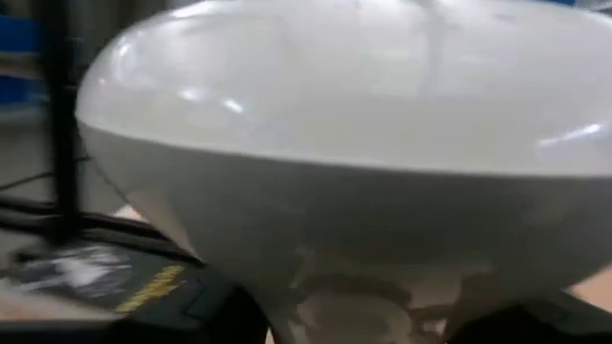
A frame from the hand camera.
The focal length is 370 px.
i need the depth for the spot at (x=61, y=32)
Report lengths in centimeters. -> Approx. 47.2 centimeters.
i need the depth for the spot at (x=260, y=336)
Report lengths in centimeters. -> Approx. 8.5 centimeters.
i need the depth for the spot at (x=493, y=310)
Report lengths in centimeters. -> Approx. 6.4 centimeters.
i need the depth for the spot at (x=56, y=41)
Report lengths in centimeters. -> Approx. 47.3 centimeters.
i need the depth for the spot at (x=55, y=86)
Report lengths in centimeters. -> Approx. 48.6 centimeters.
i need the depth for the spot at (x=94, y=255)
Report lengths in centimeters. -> Approx. 52.8 centimeters.
